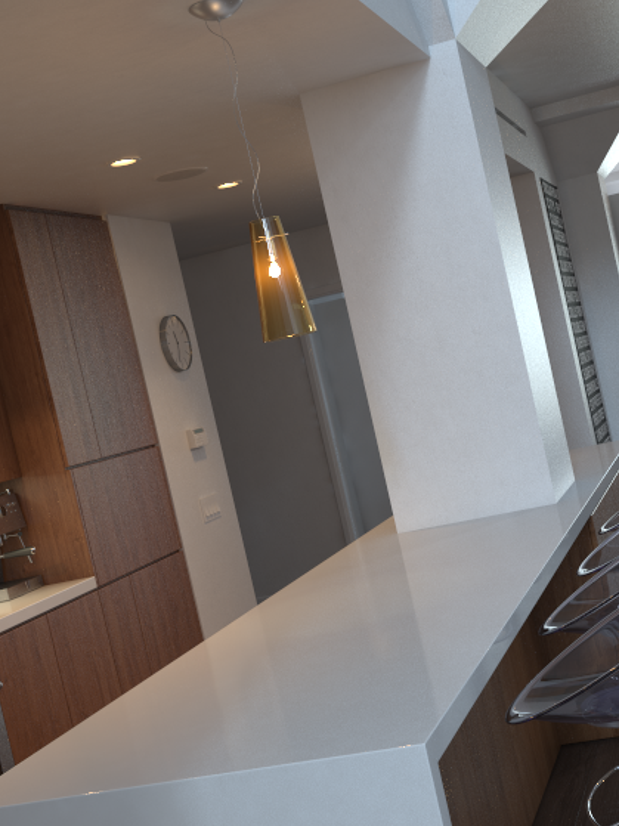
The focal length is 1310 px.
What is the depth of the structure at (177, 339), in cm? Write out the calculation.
Endpoints: (169, 314), (183, 371)
Physical size: about 30.8 cm
Apparent size = sqrt((183 - 169)^2 + (371 - 314)^2) = 59 px
Depth = focal length * physical size / apparent size = 1310 * 30.8 / 59 = 683.9 cm
